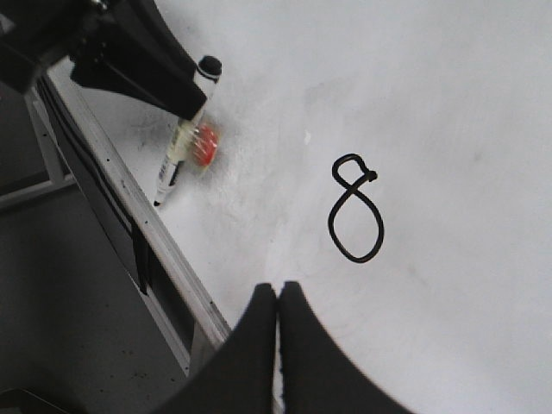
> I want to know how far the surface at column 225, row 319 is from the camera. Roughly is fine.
32 centimetres
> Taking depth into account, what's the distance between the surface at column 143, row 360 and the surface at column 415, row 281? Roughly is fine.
100 centimetres
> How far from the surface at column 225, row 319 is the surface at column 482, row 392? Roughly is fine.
17 centimetres
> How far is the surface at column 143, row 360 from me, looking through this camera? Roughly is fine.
108 centimetres
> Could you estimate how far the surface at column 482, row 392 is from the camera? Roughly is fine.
23 centimetres
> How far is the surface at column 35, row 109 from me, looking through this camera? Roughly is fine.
98 centimetres
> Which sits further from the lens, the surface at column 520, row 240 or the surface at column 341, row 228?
the surface at column 341, row 228
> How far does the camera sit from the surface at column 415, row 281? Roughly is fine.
26 centimetres
